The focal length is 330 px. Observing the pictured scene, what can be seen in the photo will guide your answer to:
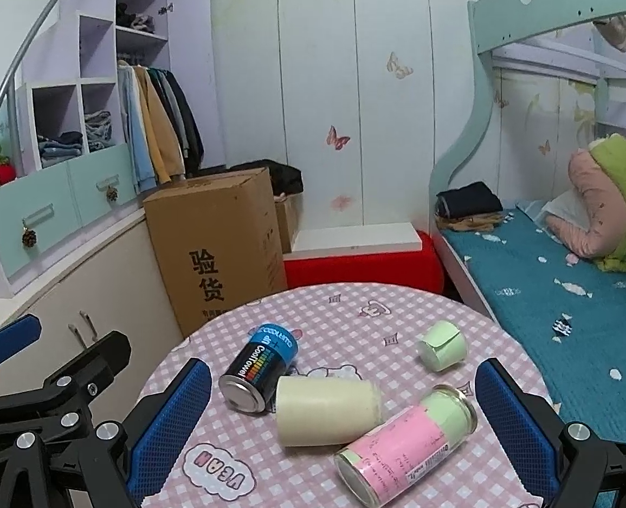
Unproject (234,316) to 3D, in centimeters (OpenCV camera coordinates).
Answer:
(-14.4, 11.3, 59.1)

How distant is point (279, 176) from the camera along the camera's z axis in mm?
1582

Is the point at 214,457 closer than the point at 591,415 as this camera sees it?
Yes

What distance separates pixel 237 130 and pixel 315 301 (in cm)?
139.8

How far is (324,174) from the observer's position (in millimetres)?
1778

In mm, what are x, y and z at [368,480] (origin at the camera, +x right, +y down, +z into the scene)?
(41, 184, 222)

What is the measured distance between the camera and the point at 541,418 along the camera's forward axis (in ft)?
0.212

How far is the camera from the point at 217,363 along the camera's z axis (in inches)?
18.76

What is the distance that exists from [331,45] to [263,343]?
1611 mm

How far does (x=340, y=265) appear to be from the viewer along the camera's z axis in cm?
154.8

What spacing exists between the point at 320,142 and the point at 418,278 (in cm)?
87.0

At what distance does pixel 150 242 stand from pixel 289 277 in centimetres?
67.2

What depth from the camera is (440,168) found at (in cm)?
167.2

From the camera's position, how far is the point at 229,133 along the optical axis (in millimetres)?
1711

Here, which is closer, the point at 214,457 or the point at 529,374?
the point at 214,457

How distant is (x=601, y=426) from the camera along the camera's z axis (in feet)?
1.467

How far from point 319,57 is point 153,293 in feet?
4.511

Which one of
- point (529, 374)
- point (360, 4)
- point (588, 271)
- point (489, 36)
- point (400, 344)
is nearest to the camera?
point (529, 374)

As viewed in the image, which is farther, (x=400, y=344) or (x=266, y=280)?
(x=266, y=280)

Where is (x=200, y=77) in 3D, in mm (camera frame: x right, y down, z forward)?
(-615, -937, 1520)

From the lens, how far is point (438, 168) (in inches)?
66.05

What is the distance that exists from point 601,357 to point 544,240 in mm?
859

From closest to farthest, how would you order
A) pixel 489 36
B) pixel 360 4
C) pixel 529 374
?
1. pixel 529 374
2. pixel 489 36
3. pixel 360 4
